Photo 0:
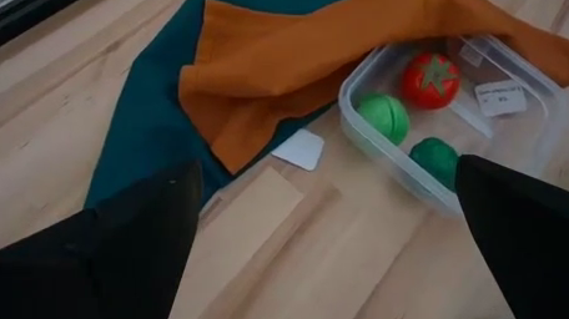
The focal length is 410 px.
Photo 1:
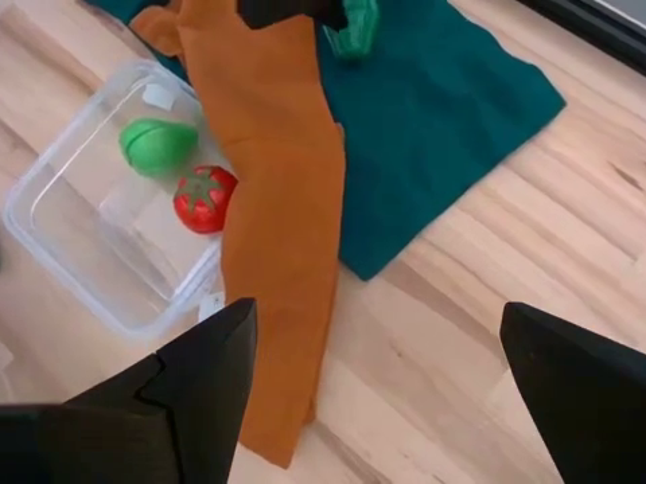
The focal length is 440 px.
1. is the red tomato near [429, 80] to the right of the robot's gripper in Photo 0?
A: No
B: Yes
B: Yes
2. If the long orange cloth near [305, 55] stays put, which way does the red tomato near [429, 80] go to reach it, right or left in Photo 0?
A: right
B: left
B: left
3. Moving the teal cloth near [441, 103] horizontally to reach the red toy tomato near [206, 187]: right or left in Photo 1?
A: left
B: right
A: left
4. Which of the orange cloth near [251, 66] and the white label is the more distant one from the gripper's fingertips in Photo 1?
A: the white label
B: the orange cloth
A: the white label
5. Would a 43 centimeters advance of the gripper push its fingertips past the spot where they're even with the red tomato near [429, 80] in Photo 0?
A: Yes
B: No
A: Yes
